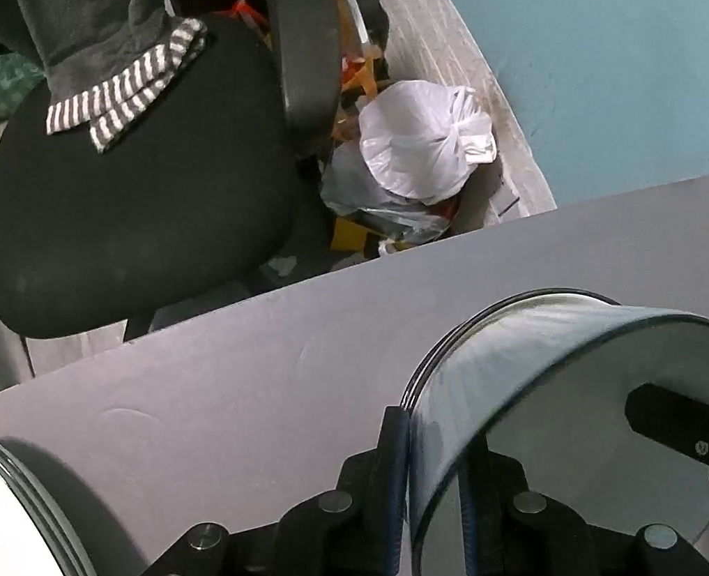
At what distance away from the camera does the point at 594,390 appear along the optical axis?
13.1cm

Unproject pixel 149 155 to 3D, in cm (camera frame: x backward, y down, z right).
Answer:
(-45.7, -15.8, -25.3)

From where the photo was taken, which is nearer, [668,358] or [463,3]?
[668,358]

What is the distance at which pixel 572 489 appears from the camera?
5.24 inches

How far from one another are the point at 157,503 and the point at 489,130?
609 mm

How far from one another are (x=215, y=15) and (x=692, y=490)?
2.196ft

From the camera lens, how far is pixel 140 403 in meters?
0.196

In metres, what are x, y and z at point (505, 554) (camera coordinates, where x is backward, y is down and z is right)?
(-0.060, 0.047, 0.025)

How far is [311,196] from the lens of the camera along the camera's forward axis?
744 mm

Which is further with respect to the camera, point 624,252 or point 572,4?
point 572,4

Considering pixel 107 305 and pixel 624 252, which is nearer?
pixel 624 252

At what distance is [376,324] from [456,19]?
0.622m

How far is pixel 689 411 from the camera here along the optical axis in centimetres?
9.9

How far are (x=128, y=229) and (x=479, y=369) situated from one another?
0.462m

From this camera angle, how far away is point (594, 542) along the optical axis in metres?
0.055

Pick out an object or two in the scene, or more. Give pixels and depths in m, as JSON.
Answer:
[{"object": "grey table", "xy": [266, 368], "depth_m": 0.204}, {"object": "white bowl", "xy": [572, 466], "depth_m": 0.134}, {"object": "black office chair", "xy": [140, 187], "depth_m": 0.450}, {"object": "striped cuff", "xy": [119, 83], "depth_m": 0.450}, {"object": "tied white plastic bag", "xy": [425, 146], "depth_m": 0.605}, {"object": "pale blue wall", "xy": [676, 13], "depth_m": 0.226}]

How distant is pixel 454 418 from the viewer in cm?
8.7

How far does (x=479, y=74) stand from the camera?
606mm
